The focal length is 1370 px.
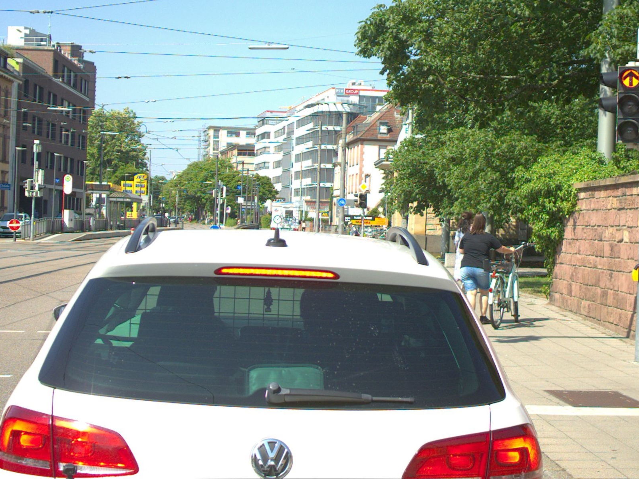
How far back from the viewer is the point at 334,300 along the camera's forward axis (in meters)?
3.98

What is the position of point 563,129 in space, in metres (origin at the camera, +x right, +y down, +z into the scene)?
(7.27, -3.24, 40.78)

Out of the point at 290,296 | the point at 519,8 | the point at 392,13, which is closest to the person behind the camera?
the point at 290,296

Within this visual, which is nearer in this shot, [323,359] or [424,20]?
[323,359]

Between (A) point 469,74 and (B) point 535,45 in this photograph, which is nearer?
(B) point 535,45

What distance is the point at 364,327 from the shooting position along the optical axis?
386cm

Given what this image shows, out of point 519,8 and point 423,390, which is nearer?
point 423,390

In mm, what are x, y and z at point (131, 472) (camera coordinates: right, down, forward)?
(-515, 638, 3763)

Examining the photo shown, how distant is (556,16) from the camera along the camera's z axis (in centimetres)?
2416

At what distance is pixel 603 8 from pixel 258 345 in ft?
79.8

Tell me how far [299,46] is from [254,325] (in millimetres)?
54524

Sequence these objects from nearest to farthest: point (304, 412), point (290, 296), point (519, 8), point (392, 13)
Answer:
point (304, 412) → point (290, 296) → point (519, 8) → point (392, 13)

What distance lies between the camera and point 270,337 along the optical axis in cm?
378

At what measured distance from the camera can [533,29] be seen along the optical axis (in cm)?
2825

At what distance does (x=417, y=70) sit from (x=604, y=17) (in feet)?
16.9

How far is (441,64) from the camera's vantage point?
27757 millimetres

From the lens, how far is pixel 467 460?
3.68 metres

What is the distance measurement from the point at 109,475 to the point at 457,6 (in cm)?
2319

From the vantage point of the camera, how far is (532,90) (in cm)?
2867

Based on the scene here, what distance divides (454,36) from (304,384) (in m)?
22.2

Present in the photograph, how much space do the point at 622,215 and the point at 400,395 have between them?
15.8m

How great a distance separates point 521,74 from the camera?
3135 centimetres

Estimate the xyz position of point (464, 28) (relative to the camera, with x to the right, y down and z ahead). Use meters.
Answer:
(2.67, -3.85, 25.20)
